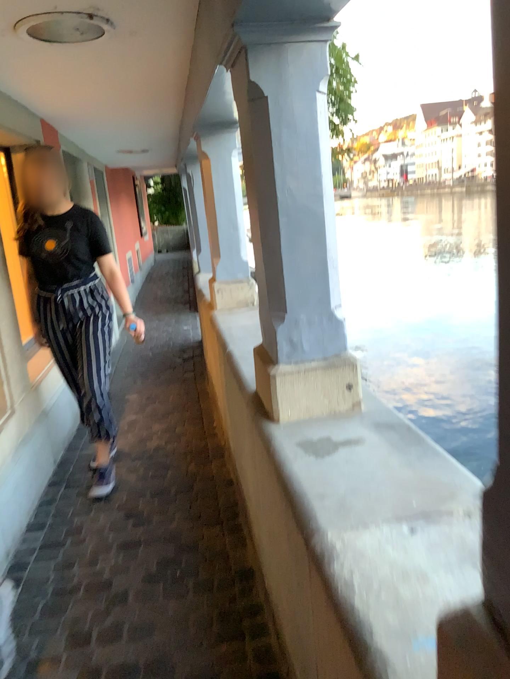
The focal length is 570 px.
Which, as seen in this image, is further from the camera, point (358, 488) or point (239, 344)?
point (239, 344)

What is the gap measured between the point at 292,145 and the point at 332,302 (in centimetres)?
47

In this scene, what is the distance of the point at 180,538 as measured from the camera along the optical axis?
2422 millimetres

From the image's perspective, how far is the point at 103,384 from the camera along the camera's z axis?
2.88 metres

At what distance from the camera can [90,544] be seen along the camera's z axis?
2.41 m

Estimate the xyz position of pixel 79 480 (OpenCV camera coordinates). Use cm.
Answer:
(-92, 79, 301)

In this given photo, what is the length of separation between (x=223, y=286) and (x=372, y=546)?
2729 millimetres

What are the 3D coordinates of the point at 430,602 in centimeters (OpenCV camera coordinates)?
(29, 45, 94)

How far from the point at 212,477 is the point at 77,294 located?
1169 mm

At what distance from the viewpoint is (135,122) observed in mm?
4234

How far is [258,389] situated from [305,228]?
616 mm

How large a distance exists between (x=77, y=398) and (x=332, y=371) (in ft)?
5.83

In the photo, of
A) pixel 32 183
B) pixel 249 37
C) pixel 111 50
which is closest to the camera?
pixel 249 37

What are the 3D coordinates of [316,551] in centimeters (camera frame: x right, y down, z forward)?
(12, 44, 113)

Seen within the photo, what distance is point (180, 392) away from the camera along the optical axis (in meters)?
4.36

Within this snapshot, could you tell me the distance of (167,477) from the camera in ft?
9.86

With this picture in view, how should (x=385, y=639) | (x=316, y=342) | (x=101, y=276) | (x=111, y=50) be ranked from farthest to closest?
(x=101, y=276) → (x=111, y=50) → (x=316, y=342) → (x=385, y=639)

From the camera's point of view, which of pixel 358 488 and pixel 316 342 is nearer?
pixel 358 488

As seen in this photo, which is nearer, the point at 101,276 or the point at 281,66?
the point at 281,66

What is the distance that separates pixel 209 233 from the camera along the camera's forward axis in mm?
3684

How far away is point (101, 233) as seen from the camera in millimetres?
2895

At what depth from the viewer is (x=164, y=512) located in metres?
2.65

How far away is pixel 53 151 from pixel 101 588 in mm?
2020
